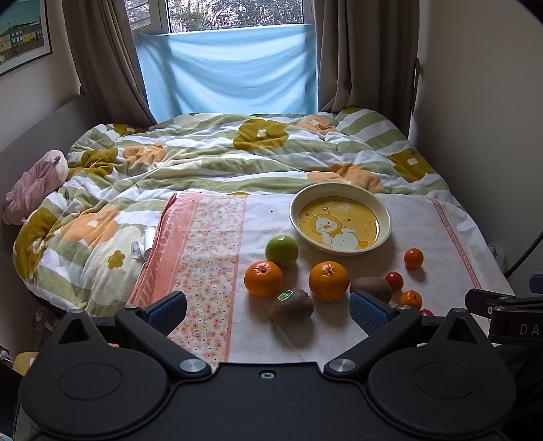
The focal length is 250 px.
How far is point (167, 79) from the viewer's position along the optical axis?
4.451 feet

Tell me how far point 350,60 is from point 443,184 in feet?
2.60

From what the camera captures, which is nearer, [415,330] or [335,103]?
[415,330]

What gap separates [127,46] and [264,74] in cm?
91.2

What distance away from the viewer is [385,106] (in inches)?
50.64

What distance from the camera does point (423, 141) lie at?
3.986ft

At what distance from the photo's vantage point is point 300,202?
503 millimetres

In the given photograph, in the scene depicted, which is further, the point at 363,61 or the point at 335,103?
the point at 335,103

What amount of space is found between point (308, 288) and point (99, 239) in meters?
0.73

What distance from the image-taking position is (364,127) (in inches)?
44.46

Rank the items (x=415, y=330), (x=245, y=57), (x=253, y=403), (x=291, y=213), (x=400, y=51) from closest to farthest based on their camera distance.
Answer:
(x=253, y=403)
(x=415, y=330)
(x=291, y=213)
(x=400, y=51)
(x=245, y=57)

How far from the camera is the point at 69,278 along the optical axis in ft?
2.07

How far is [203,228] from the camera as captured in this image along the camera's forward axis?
0.49 meters

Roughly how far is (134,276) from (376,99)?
1.47 meters

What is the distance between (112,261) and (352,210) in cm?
69.4

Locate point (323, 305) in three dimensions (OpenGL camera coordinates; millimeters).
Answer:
(84, -106, -364)

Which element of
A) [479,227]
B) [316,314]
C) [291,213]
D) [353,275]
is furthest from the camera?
[479,227]

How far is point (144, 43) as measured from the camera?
1.14 meters

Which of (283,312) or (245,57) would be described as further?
(245,57)

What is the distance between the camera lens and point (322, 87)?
4.135 feet

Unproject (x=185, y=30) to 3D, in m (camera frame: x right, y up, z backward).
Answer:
(-0.516, 1.297, -1.140)

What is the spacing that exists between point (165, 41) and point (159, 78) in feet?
0.89

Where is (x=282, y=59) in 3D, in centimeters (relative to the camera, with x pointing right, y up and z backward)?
(9.1, 109.6, -129.8)
